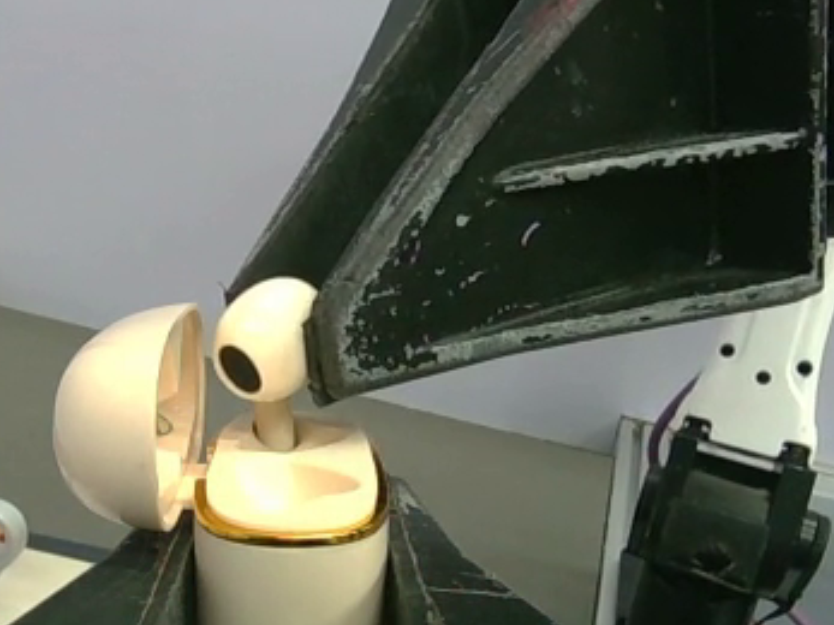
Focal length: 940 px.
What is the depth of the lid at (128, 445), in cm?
10.9
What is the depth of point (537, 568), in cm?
62.7
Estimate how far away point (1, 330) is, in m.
0.886
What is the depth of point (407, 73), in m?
0.153
